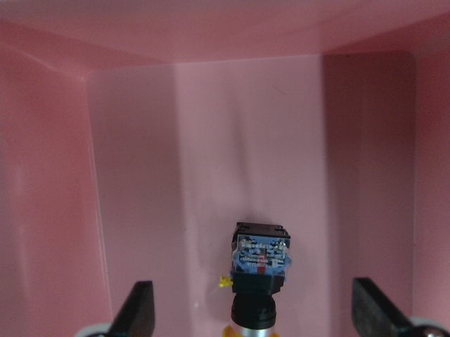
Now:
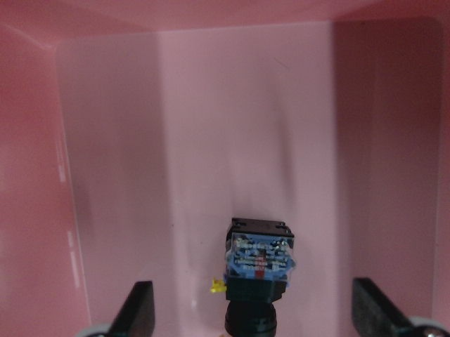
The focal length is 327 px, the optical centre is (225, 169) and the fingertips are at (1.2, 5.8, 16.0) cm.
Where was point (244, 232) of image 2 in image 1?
[247, 233]
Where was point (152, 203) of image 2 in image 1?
[168, 209]
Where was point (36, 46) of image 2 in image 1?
[70, 78]
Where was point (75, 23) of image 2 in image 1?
[105, 59]
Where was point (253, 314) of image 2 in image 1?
[256, 305]
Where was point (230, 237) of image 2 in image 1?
[236, 238]
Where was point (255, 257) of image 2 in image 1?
[257, 255]
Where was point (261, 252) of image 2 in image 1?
[262, 251]
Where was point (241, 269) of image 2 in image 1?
[246, 266]
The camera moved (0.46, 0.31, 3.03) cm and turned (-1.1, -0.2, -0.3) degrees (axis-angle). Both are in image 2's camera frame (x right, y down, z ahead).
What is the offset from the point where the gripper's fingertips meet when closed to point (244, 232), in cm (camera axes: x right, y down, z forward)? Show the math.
Same point in image 1: (247, 233)
Lens distortion: small
Corrected for the turn = (247, 233) rotated by (1.1, 0.2, 0.3) degrees = (248, 227)
Parallax in y = 227 - 232 = -5 px, too small to triangulate
Estimated depth ≈ 16.9 cm
Right of the camera = (x - centre x) · depth / focal length = (244 - 225) · 16.9 / 327 = 1.0 cm
Down from the camera = (y - centre y) · depth / focal length = (232 - 169) · 16.9 / 327 = 3.3 cm
From the fingertips = (right, down, depth) - fingertips = (1.0, 3.3, 16.9) - (1.2, 5.8, 16.0) = (-0.2, -2.5, 0.9) cm
Between the fingers? no
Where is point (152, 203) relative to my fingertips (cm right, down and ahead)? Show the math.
Same point in image 1: (168, 209)
Lens distortion: small
Corrected for the turn = (168, 209) rotated by (1.1, 0.2, 0.3) degrees = (169, 202)
Parallax in x = 169 - 152 = 17 px
Pixels from centre = 169 - 225 = -56 px
Depth = (focal length · move right - pixels from centre · move ahead) / parallax = (327 · 0.46 - (-56) · 3.03) / 17 = (150.42 - (-169.68)) / 17 = 320.1 / 17 = 18.8 cm
Right of the camera = (x - centre x) · depth / focal length = (152 - 225) · 18.8 / 327 = -4.2 cm
Down from the camera = (y - centre y) · depth / focal length = (203 - 169) · 18.8 / 327 = 2.0 cm
From the fingertips = (right, down, depth) - fingertips = (-4.2, 2.0, 18.8) - (1.2, 5.8, 16.0) = (-5.4, -3.8, 2.8) cm
Between the fingers? no
